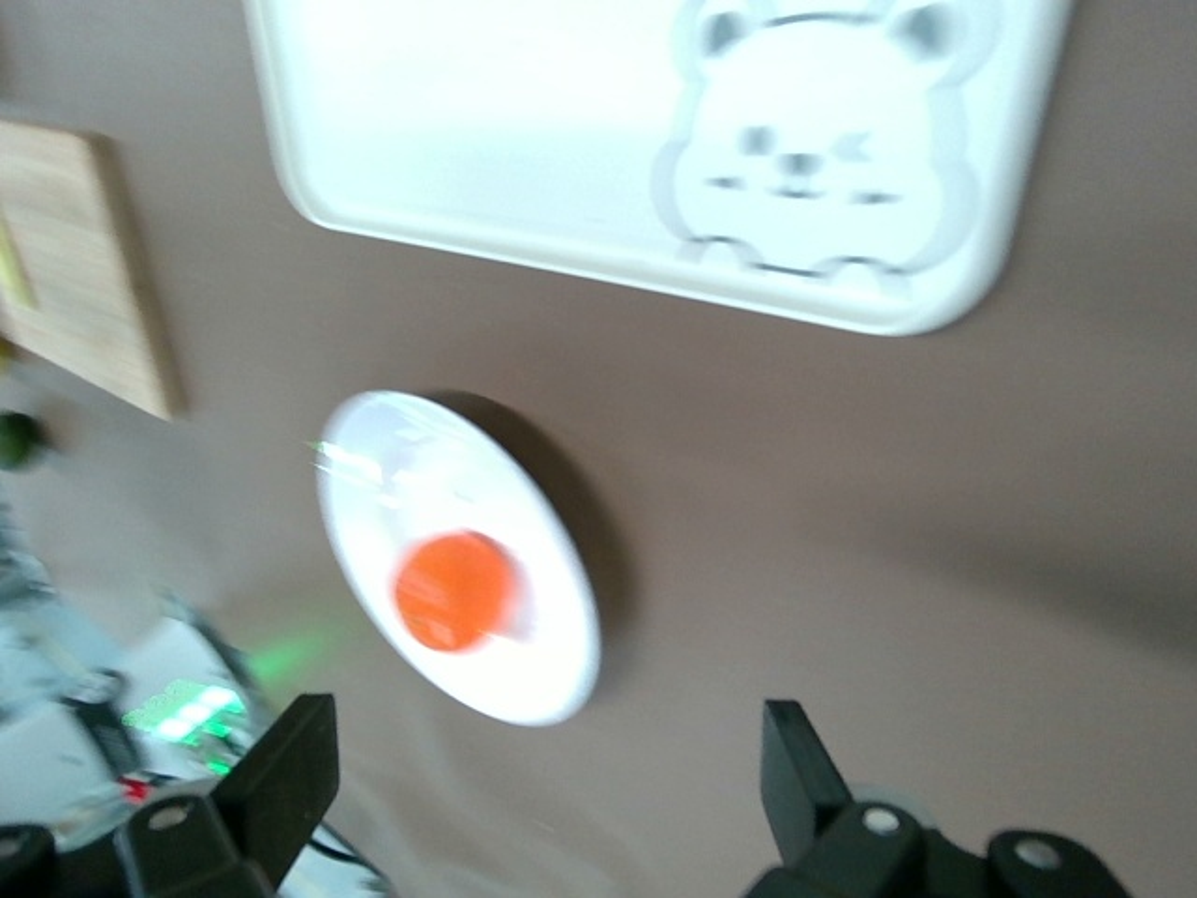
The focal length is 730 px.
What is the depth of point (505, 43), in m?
0.31
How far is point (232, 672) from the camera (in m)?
0.82
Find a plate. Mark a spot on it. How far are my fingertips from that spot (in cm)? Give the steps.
Where the fingertips would meet: pixel (555, 715), depth ≈ 16.4 cm
Plate: pixel (547, 678), depth ≈ 41.8 cm
Forward = object depth - fingertip depth = 41.8 - 16.4 = 25.4 cm
Right of the fingertips ≈ -2.2 cm
Down from the fingertips ≈ 7.1 cm
Distance = sqrt(forward^2 + right^2 + down^2) = sqrt(25.4^2 + (-2.2)^2 + 7.1^2) = 26.5 cm
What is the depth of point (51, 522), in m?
1.06
